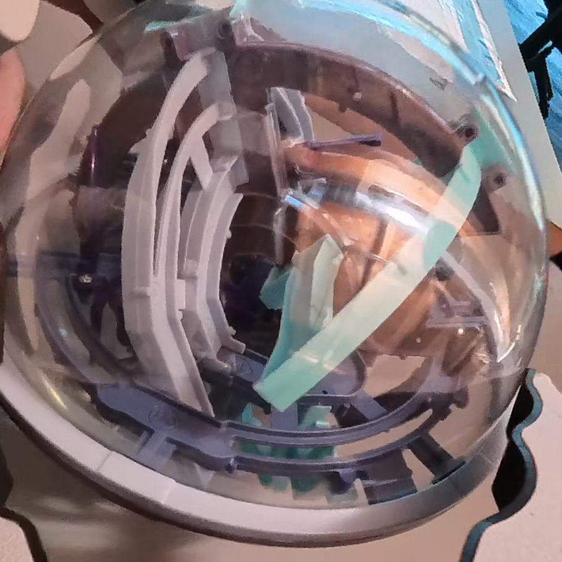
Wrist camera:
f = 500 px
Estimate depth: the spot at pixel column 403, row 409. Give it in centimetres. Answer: roughly 10.4 centimetres
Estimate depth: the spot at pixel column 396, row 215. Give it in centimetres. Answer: roughly 10.7 centimetres
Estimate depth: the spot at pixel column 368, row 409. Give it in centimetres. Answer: roughly 10.2 centimetres
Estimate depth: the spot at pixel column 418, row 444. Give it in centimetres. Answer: roughly 10.5 centimetres
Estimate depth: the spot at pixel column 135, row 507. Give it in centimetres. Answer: roughly 9.5 centimetres
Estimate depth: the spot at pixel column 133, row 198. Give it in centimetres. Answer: roughly 10.8 centimetres
